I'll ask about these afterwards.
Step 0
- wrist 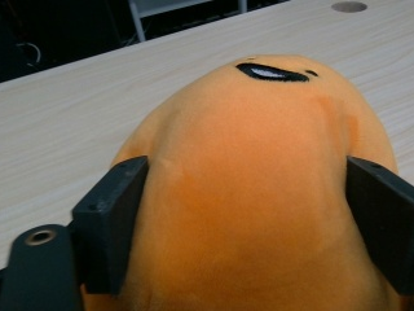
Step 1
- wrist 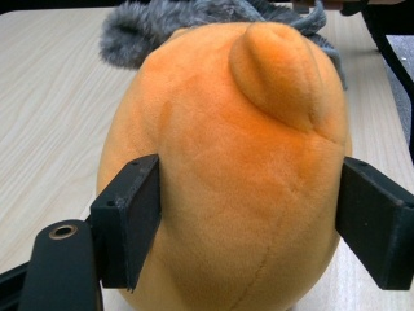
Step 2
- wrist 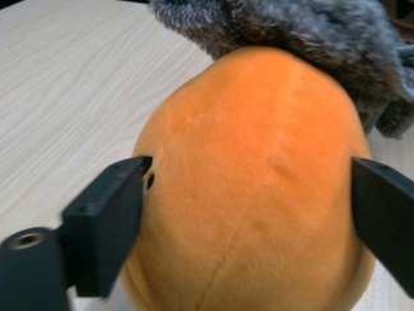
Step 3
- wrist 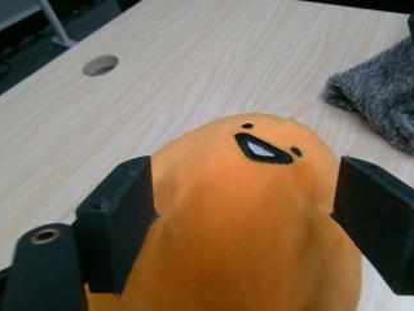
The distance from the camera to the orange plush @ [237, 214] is 0.084m.
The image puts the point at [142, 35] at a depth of 0.420m.
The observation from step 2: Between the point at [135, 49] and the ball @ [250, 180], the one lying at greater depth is the point at [135, 49].
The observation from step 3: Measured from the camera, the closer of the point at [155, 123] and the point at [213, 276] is the point at [213, 276].
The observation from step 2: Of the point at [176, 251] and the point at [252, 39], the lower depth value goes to the point at [176, 251].
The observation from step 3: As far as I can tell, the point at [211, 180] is 0.090m from the camera.
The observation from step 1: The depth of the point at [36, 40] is 0.410m.
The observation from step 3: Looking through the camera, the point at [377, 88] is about 0.232m away.
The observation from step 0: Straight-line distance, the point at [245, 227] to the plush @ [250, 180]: 0.013m.
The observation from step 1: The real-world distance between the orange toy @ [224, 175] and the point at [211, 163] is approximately 0.005m.
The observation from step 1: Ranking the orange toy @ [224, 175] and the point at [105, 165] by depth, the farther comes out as the point at [105, 165].
